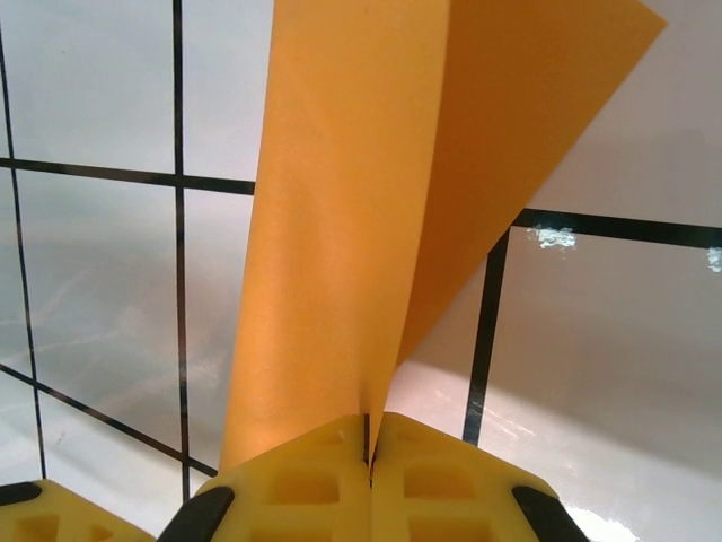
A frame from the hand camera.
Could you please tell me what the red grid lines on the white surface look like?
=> The grid lines on the white surface are actually black, not red, and they cross to form large squares.
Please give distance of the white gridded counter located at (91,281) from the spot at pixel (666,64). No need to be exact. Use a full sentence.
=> The white gridded counter located at (91,281) and the spot at pixel (666,64) sit about 19 cm from each other.
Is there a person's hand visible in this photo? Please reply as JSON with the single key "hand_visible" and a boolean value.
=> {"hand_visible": false}
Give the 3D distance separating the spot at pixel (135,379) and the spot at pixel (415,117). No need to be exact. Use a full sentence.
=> Measured in 3D, the distance from the spot at pixel (135,379) to the spot at pixel (415,117) is 14 cm.
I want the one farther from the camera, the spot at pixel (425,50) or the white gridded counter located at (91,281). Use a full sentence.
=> Between the spot at pixel (425,50) and the white gridded counter located at (91,281), the one lying at greater depth is the white gridded counter located at (91,281).
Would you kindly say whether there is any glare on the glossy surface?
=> Yes, there are bright reflections on the glossy surface, including a strong one near the bottom right.
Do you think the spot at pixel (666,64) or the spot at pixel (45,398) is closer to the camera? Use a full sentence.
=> Out of the spot at pixel (666,64) and the spot at pixel (45,398), closest to the camera is the spot at pixel (666,64).
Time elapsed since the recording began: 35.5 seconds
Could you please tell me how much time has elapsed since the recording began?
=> 35.5 seconds have elapsed since the recording began.
